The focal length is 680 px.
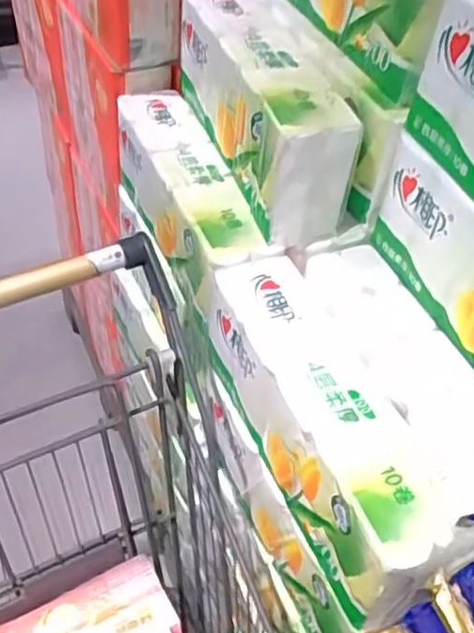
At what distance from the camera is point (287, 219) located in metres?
0.730

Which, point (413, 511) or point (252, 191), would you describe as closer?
point (413, 511)

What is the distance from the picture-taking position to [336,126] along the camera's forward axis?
25.86 inches

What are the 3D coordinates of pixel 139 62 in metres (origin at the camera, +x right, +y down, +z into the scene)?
(-0.132, -0.343, 0.931)

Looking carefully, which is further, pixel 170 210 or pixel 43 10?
pixel 43 10

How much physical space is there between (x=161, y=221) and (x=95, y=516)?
0.373 meters

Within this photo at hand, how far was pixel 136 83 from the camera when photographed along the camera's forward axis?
939mm

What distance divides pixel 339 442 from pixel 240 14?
21.17 inches

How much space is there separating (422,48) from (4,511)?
590mm

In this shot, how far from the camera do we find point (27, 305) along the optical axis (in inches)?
69.68

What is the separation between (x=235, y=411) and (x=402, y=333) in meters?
0.206

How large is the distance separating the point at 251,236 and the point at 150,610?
1.347ft

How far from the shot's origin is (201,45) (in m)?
0.836

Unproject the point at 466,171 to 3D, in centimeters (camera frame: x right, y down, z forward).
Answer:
(20.4, -12.8, 60.4)

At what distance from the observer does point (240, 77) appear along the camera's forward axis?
73.6 centimetres

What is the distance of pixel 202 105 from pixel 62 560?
580 mm

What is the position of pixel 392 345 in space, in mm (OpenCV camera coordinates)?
(154, 29, 671)

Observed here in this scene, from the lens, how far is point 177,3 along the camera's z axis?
0.885 metres

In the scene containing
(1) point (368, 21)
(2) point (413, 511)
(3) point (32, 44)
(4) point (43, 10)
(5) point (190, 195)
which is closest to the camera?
(2) point (413, 511)

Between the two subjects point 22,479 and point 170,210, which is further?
point 170,210

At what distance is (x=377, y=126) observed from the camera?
695mm

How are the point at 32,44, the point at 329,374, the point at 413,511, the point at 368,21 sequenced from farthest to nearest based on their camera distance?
1. the point at 32,44
2. the point at 368,21
3. the point at 329,374
4. the point at 413,511

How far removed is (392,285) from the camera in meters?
0.719
